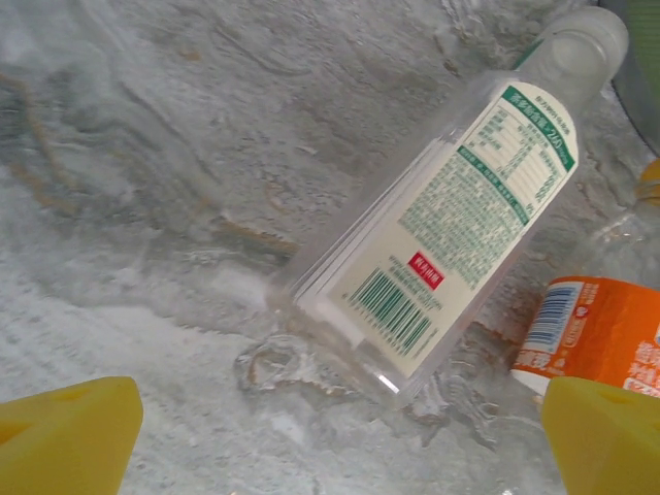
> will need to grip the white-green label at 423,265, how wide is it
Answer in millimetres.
I'd put it at 40 mm.
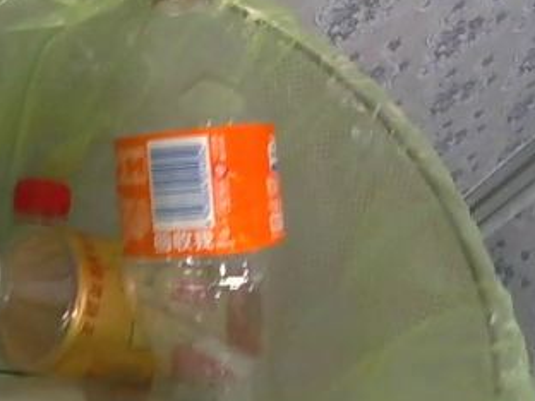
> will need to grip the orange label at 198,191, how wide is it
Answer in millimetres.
I'd put it at 65 mm.
